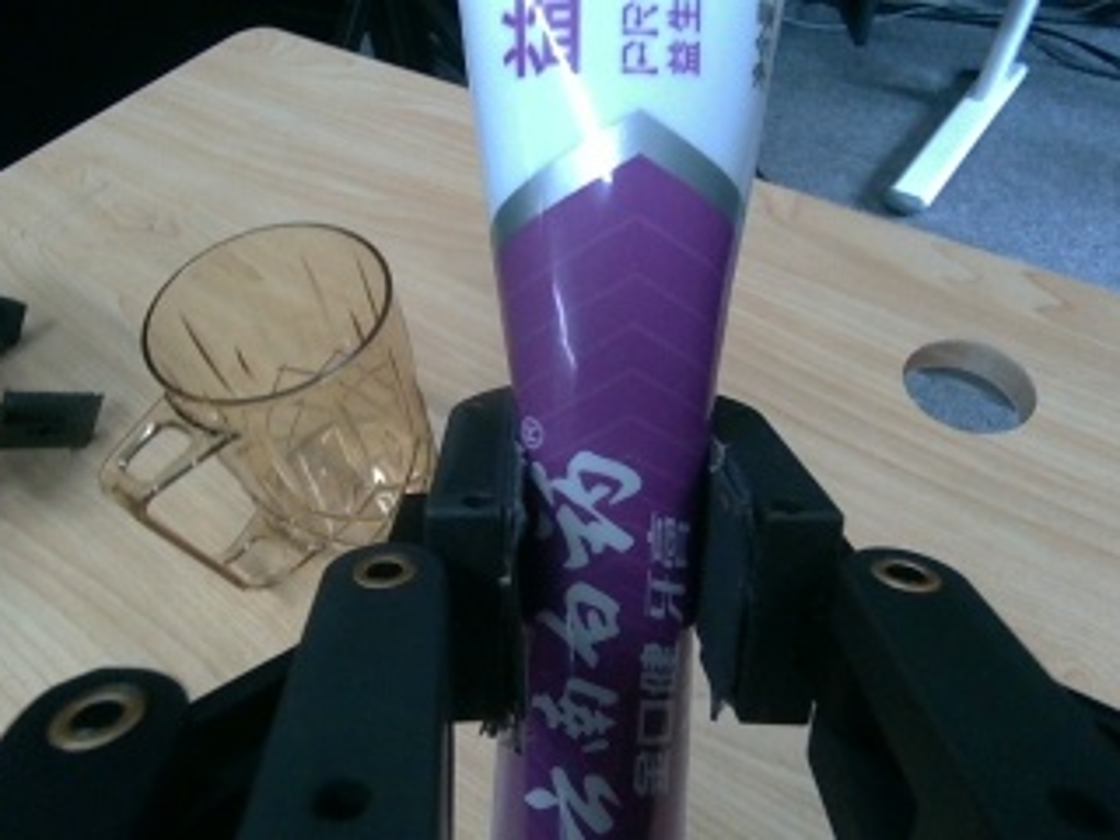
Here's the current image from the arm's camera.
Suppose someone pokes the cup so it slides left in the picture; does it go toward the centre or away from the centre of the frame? Away from the centre
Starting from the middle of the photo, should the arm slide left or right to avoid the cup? Right
